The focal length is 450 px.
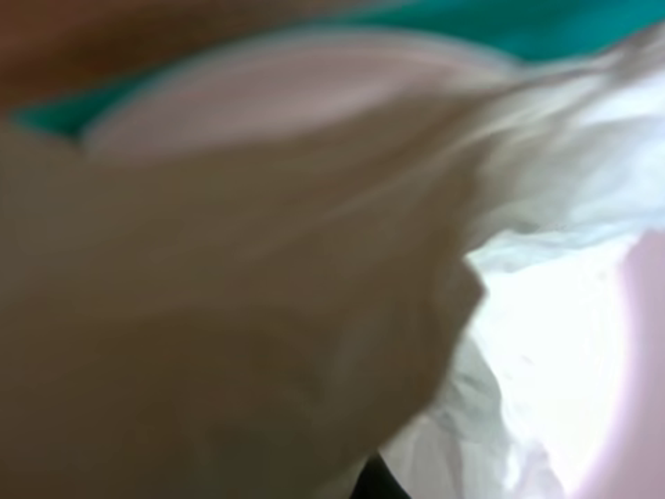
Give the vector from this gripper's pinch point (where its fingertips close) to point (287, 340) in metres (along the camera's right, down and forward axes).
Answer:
(-0.007, -0.011, 0.018)

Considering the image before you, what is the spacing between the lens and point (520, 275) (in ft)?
0.404

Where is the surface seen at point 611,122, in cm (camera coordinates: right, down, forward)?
(7.3, -3.3, 11.9)

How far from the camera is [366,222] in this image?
12.2 centimetres

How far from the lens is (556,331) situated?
5.00 inches

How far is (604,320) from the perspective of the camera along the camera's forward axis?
0.445ft

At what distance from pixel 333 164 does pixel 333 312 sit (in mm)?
40

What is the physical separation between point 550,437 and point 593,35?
111 millimetres

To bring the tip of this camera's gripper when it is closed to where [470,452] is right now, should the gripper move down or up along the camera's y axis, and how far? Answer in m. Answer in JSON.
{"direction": "down", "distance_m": 0.024}

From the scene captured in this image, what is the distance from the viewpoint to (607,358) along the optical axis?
0.136 meters

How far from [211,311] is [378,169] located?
0.189 feet

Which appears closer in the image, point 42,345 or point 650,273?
point 42,345

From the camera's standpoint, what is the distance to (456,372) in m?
0.124

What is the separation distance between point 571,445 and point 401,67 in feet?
0.386

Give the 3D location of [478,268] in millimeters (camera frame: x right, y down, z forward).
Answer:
(39, 5, 121)

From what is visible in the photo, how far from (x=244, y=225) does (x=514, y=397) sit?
0.089 meters

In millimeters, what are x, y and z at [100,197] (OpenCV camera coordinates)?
(-59, -13, 111)

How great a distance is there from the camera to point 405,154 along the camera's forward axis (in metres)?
0.122

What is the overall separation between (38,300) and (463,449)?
12.1 cm

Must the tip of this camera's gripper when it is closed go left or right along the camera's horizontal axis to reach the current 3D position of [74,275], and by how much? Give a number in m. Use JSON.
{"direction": "left", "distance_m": 0.059}

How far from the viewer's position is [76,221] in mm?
109

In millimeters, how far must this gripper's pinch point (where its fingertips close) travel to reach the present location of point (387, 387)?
29

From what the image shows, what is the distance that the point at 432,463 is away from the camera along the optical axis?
0.127m
